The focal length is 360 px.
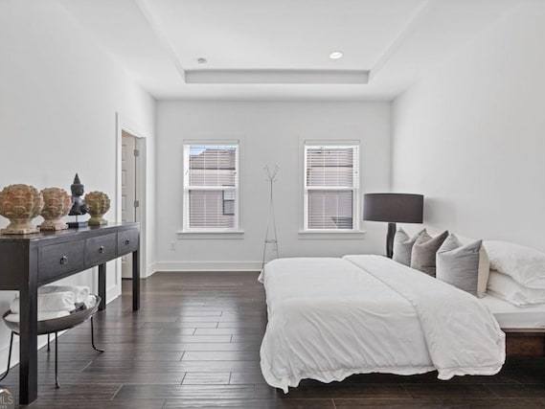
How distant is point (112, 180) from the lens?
3.89m

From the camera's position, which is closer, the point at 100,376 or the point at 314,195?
the point at 100,376

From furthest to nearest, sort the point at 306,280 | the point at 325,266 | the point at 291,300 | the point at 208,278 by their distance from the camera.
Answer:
the point at 208,278 > the point at 325,266 > the point at 306,280 > the point at 291,300

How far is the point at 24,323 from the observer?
1.84 metres

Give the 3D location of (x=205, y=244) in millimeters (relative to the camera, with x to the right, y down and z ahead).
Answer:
(-1039, 621, 5454)

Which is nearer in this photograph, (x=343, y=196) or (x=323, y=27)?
(x=323, y=27)

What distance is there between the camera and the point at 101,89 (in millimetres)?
3578

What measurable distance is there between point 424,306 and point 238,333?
151 cm

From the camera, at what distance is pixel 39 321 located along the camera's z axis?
198cm

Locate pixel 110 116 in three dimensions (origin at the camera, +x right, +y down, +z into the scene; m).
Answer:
(-1.77, -0.96, 3.82)

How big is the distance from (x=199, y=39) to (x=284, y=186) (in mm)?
2484

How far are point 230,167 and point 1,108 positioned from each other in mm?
3489

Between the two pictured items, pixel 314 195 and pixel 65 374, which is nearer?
pixel 65 374

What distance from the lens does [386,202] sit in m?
4.20

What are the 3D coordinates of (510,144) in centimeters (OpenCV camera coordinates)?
(194, -49, 297)

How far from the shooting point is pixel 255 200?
5482mm

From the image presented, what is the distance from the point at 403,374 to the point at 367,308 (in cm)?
44

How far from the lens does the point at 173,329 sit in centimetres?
305

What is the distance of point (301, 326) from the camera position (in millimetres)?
2062

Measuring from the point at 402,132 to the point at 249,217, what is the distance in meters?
2.57

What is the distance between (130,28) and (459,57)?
3254 mm

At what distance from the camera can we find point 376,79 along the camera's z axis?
180 inches

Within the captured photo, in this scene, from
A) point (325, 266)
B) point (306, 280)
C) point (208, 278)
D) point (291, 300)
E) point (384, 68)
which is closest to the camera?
point (291, 300)
